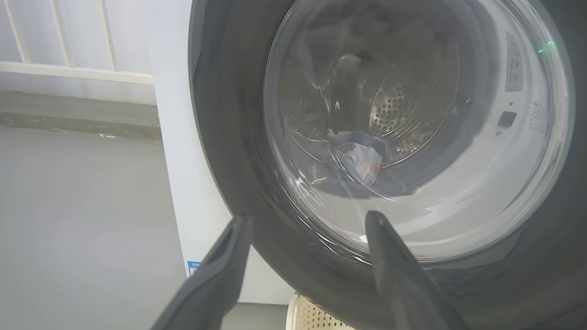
Along the viewing direction, how far away is the point at (110, 19)?
(a) 42.5 inches
(b) 88.9 inches
(a)
Distance of the point at (30, 88) from camera < 30 inches?
(a) No
(b) Yes
(a)
What's the range from the camera to the point at (420, 285)?
(a) 2.7 inches
(b) 1.5 inches
(a)
How far does the point at (44, 97) lie from the point of view of this shot?
(a) 88.7 inches
(b) 50.1 inches
(b)
How far does the camera sit from the point at (29, 145)?
(a) 68.9 inches
(b) 28.6 inches
(c) 18.4 inches
(d) 44.4 inches
(d)
Would the point at (69, 125) be more than 30 inches from the camera in this shot?
(a) No
(b) Yes
(b)
What distance separates the point at (32, 129) from the camera?
(a) 48.3 inches
(b) 97.6 inches
(a)
Give the 3D distance separating the point at (44, 97) and the point at (420, 285).
(a) 18.5 inches
(b) 34.7 inches
(c) 65.0 inches
(c)
